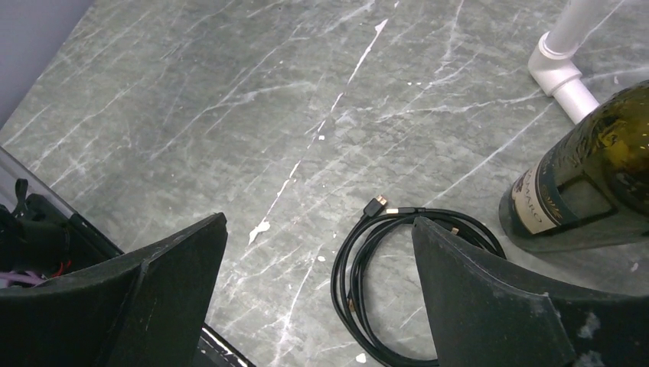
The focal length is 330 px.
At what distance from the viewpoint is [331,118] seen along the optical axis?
40.4 centimetres

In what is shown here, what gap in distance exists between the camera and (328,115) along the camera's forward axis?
0.406 m

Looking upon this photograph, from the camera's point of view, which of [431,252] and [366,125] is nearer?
[431,252]

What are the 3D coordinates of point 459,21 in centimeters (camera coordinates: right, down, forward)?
(15.5, -19.3, 39.6)

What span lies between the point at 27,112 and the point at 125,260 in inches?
25.47

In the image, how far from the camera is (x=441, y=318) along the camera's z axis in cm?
11.0

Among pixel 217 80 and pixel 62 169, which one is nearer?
pixel 217 80

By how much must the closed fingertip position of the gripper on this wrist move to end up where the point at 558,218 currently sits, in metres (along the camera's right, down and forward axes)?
(0.149, 0.004, 0.058)

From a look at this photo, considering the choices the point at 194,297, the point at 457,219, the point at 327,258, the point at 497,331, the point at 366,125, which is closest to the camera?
the point at 497,331

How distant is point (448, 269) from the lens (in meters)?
0.103

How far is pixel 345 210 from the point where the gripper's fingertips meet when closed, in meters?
0.223

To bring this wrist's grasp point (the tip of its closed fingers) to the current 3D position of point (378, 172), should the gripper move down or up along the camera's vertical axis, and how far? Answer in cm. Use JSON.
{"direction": "up", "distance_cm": 2.9}

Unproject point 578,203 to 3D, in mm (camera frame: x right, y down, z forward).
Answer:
(135, 12, 179)

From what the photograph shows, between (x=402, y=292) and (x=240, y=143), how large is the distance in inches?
10.43

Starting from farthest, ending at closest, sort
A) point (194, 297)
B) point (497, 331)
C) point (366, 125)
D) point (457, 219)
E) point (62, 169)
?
point (62, 169), point (366, 125), point (457, 219), point (194, 297), point (497, 331)

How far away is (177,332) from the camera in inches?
4.07

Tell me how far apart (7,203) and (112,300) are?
61.4 cm

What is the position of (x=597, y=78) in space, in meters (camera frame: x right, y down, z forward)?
(0.278, -0.108, 0.342)

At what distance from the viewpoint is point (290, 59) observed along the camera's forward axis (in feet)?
1.448

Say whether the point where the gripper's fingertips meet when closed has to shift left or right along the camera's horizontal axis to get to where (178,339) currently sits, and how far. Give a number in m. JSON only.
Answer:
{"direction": "left", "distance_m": 0.042}

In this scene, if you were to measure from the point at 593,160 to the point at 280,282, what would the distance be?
304 mm

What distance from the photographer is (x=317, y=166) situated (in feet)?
1.289

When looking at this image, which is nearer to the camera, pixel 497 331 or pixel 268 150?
pixel 497 331

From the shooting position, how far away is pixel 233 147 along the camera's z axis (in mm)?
428

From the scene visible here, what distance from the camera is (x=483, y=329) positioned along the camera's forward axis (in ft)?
0.262

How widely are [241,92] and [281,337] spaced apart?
0.310 meters

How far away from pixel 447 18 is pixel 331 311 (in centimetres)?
36.7
